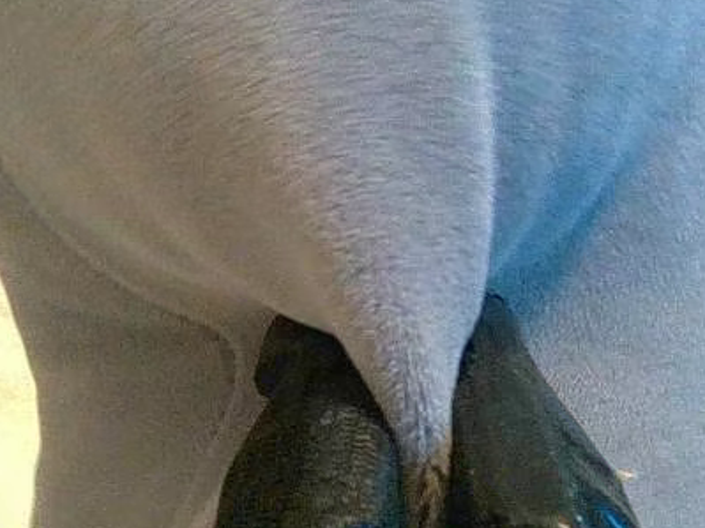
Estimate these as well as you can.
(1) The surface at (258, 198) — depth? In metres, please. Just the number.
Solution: 0.063
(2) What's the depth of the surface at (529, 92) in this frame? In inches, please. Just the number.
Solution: 3.0
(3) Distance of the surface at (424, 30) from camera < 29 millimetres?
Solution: no
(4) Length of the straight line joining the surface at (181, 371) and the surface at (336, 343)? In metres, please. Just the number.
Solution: 0.049
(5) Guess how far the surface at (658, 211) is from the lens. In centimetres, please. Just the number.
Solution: 10.3
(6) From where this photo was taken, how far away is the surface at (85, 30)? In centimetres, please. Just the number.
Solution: 6.3
